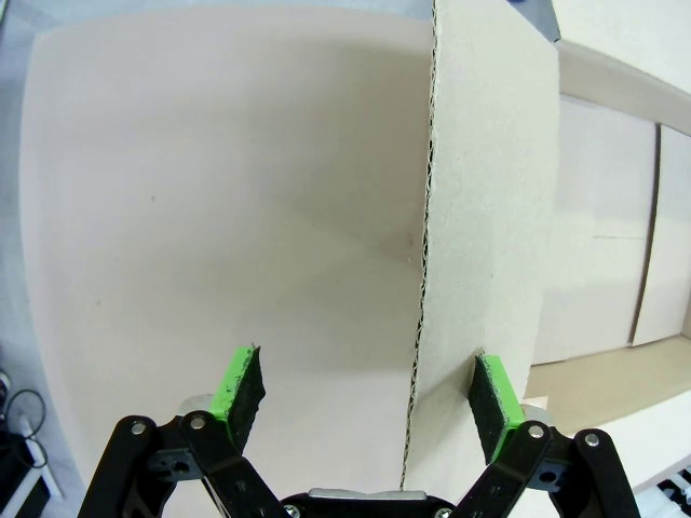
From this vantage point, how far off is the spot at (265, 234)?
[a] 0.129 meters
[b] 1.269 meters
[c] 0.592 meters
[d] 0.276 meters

d

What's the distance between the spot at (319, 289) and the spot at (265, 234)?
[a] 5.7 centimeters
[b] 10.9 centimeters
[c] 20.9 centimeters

a

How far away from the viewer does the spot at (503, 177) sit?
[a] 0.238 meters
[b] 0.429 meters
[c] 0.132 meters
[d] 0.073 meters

c

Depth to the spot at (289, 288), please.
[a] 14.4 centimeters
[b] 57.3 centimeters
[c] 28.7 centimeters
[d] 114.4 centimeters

c

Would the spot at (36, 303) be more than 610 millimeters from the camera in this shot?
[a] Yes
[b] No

b

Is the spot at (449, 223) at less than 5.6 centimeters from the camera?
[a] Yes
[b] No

b

